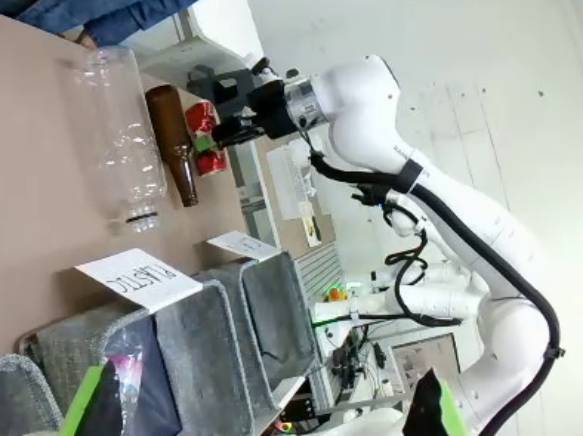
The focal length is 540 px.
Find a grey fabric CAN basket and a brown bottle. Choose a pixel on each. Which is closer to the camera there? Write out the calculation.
Grey fabric CAN basket: at (196, 334), depth ≈ 71.0 cm
Brown bottle: at (163, 101), depth ≈ 81.6 cm
Compare the depths: 71.0 < 81.6
Closer: grey fabric CAN basket
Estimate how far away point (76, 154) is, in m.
0.629
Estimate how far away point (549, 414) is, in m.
3.039
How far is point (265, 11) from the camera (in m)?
3.326
